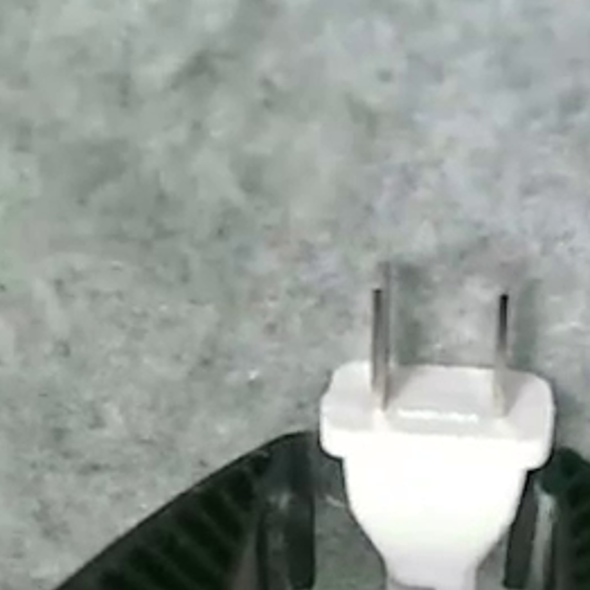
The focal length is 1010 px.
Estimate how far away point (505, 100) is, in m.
0.100
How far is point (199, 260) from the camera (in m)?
0.110
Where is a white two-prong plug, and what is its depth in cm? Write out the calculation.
Pixel: (440, 447)
Opposite edges: (320, 430), (514, 508)
Size in pixels = √((514 - 320)² + (508 - 430)²) = 209 px
True size ≈ 2.3 cm
Depth = focal length · true size / size in pixels = 1010 · 2.3 / 209 = 11.1 cm
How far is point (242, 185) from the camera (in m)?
0.105
